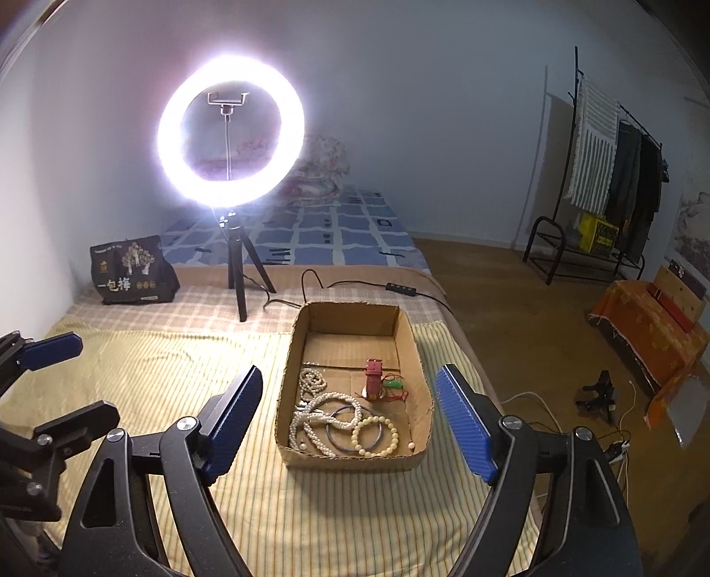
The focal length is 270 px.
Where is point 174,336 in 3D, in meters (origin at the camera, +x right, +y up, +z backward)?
(-0.325, -0.077, -0.430)

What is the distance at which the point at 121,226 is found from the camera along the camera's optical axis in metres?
0.664

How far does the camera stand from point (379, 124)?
141.5 cm

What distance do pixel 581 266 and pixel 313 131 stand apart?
2334 millimetres

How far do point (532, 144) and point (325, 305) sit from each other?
1994 mm

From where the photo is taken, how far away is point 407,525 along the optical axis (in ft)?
0.700

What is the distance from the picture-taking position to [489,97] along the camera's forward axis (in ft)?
4.139

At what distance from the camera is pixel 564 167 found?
1462mm

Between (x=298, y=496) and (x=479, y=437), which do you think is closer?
(x=479, y=437)

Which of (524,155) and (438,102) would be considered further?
(524,155)

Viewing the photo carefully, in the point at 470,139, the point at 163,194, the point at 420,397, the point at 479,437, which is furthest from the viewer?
the point at 470,139

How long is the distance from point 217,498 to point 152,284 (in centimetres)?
46.7

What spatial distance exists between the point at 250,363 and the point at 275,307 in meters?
0.157

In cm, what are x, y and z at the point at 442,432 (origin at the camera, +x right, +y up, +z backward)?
(12.6, -18.4, -32.0)

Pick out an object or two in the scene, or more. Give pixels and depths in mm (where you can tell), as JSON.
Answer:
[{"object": "bed", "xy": [187, 382], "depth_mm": 356}, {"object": "cardboard box", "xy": [355, 460], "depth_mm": 236}, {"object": "long pearl necklace", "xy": [309, 418]}, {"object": "red watch", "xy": [374, 377], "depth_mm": 334}, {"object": "dark bangle", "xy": [344, 428]}, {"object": "cream bead bracelet", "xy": [375, 435]}]

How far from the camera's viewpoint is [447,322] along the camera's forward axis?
542 mm

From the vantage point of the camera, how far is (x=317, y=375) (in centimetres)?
38.8

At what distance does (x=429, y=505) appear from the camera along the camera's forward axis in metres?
0.234
